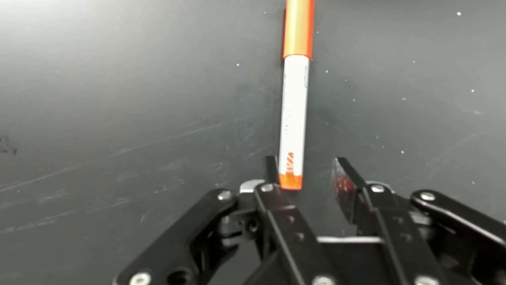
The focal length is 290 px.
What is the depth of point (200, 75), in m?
0.208
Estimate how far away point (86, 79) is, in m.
0.203
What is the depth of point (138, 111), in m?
0.205
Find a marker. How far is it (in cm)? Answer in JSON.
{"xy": [297, 48], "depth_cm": 19.7}
